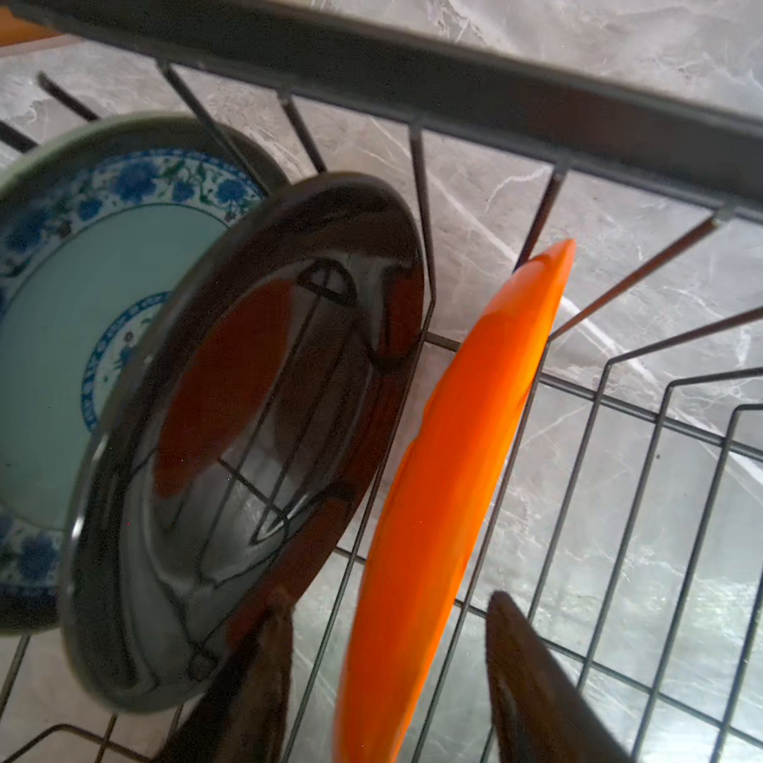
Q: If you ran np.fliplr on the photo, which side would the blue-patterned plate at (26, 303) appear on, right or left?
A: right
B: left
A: A
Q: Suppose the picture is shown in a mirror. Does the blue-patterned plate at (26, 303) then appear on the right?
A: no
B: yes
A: B
